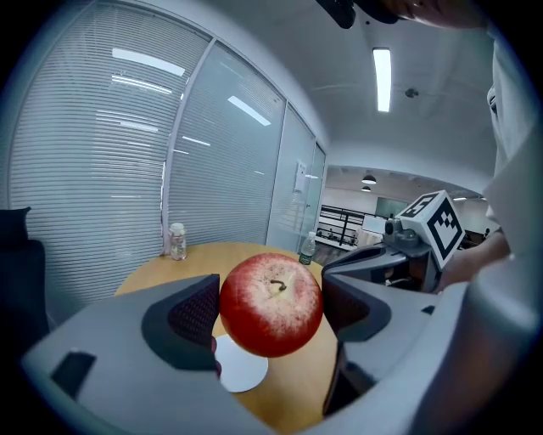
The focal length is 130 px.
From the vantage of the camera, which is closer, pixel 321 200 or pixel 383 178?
pixel 321 200

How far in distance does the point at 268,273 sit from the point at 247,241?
1279 millimetres

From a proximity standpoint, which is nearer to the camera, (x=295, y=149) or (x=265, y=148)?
(x=265, y=148)

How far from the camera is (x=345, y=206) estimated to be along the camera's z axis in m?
5.02

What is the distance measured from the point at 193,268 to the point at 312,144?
8.698 feet

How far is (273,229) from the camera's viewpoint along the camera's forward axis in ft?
5.38

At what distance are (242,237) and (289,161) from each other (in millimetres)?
1178

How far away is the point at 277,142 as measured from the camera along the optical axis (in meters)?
1.38

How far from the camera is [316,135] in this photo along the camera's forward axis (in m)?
2.26

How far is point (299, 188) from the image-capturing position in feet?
6.79

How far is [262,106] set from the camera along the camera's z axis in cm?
106.1

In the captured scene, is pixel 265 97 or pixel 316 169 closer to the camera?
pixel 265 97

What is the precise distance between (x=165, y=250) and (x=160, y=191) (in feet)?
1.14

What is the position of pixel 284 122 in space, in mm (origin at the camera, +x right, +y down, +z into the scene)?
(164, -1176, 1395)

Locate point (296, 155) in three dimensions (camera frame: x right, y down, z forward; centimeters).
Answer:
(37.3, -90.3, 179.0)

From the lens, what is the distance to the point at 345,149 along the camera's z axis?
293.9 cm

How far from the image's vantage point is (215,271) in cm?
52.7

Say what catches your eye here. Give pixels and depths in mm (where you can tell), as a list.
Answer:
- plate (240, 370)
- apple (271, 304): 59 mm
